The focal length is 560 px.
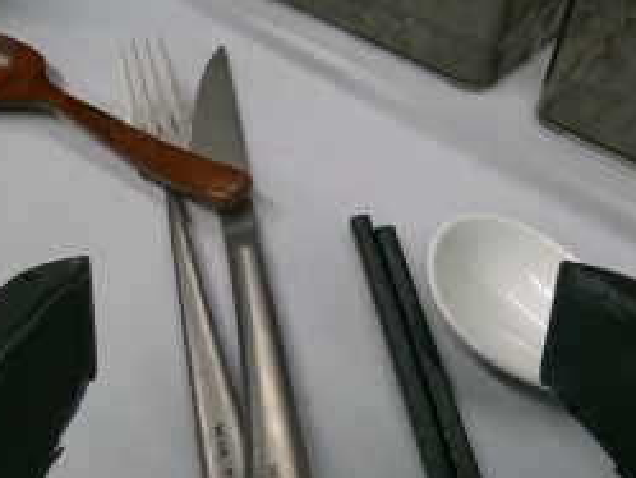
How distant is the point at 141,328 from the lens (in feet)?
0.507

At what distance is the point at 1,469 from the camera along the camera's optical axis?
0.057 metres

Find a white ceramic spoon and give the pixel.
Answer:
[494, 287]

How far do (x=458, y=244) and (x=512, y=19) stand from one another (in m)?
0.103

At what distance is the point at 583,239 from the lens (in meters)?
0.172

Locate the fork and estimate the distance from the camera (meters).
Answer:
[185,262], 0.166 meters

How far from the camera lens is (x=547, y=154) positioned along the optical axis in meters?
0.197

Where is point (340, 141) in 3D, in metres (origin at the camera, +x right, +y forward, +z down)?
(0.008, 0.205, -0.035)

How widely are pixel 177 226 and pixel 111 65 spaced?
117 mm

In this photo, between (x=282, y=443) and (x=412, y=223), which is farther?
(x=412, y=223)

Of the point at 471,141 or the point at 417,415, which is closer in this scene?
the point at 417,415

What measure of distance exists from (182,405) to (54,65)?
0.190 m

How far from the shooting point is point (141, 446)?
5.22 inches

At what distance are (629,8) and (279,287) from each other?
12.7 centimetres

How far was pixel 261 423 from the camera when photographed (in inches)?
5.15

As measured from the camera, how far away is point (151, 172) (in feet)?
0.606

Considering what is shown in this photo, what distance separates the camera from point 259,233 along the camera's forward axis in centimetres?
17.8

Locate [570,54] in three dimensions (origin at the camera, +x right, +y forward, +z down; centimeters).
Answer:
(8.0, 18.6, -5.9)
